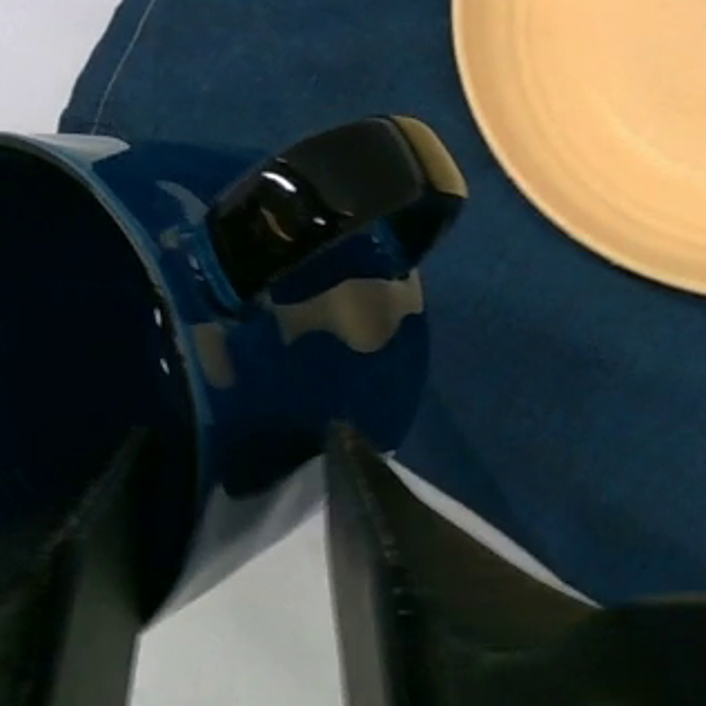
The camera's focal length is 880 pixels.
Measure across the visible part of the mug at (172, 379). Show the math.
True size ≈ 7.6 cm
Opposite edges: (162, 144), (182, 603)
Size in the image = √((182 - 162)² + (603 - 144)²) = 459 px
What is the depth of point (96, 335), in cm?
19.0
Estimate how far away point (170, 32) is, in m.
0.36
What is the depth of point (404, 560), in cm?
8.7
